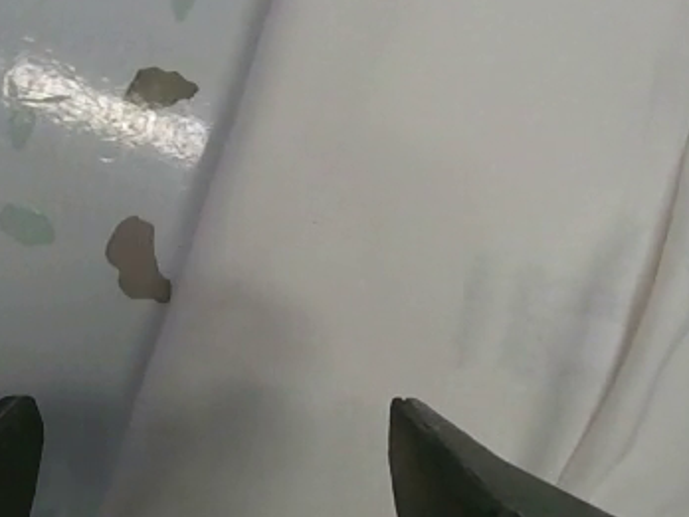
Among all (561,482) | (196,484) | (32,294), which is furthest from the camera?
(561,482)

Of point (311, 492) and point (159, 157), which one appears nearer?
point (159, 157)

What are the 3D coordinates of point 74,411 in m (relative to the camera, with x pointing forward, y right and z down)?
(0.154, -0.056, 0.032)

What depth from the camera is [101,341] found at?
15.5 centimetres

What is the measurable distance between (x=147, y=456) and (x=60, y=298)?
4.0 cm

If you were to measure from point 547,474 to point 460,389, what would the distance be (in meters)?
0.04

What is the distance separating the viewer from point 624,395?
23.4 centimetres

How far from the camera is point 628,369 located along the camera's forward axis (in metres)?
0.23

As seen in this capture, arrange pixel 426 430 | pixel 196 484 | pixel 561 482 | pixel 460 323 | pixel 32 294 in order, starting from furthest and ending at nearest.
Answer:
pixel 561 482
pixel 460 323
pixel 196 484
pixel 32 294
pixel 426 430

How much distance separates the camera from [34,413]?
5.38 inches

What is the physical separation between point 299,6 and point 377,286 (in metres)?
0.07

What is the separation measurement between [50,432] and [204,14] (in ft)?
0.30

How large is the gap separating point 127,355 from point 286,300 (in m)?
0.04

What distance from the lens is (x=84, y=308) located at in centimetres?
15.3

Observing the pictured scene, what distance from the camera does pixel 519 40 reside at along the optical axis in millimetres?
204

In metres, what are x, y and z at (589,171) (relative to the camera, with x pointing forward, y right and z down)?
(0.220, 0.066, -0.024)

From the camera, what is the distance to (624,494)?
23.8cm

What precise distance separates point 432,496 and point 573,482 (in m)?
0.13

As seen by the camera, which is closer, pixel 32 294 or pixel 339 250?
pixel 32 294

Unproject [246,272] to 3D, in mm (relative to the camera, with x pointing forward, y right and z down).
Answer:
(170, -22, 3)

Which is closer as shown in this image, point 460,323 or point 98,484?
point 98,484

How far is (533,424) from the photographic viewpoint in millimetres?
217

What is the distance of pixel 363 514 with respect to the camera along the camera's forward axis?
7.60 inches
